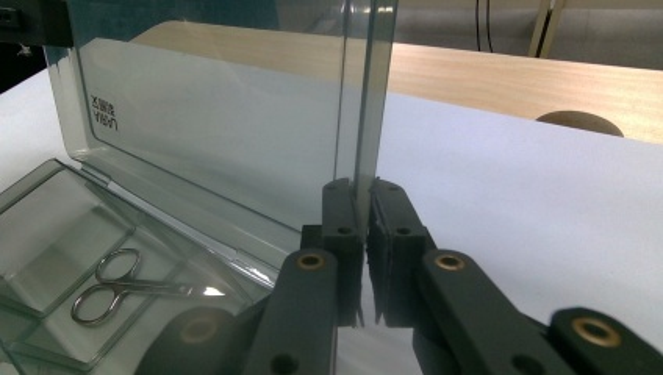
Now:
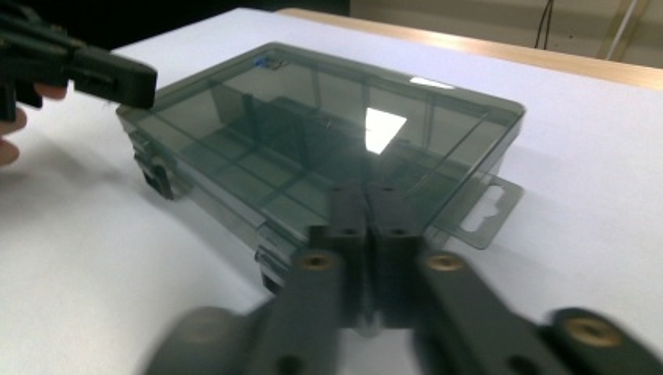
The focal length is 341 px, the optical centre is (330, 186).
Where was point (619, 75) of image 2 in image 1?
[537, 81]
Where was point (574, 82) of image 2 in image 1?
[471, 121]
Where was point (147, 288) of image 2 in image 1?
out of view
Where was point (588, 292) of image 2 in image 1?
out of view
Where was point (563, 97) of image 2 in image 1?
[453, 157]
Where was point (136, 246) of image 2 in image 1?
out of view
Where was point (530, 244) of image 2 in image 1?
out of view
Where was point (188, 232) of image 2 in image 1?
out of view
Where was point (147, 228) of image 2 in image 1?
out of view
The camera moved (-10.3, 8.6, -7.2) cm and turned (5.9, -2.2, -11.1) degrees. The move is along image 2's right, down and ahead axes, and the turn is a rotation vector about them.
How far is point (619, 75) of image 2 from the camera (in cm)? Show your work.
Match in image 1: (537, 81)
Lens distortion: small
Without the rotation = (537, 81) rotated by (-5.9, 2.2, 11.1) degrees = (564, 159)
Disparity in y = 159 - 75 = 84 px
Pixels from centre = 159 - 186 = -27 px
Depth = (focal length * move down - pixels from centre * move ahead) / disparity = (341 * 8.6 - (-27) * (-7.2)) / 84 = (2932.6 - 194.4) / 84 = 2738.2 / 84 = 32.6 cm
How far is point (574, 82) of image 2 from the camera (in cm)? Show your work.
Match in image 1: (471, 121)
Lens distortion: small
Without the rotation = (471, 121) rotated by (-5.9, 2.2, 11.1) degrees = (492, 185)
Disparity in y = 185 - 82 = 103 px
Pixels from centre = 185 - 186 = -1 px
Depth = (focal length * move down - pixels from centre * move ahead) / disparity = (341 * 8.6 - (-1) * (-7.2)) / 103 = (2932.6 - 7.2) / 103 = 2925.4 / 103 = 28.4 cm
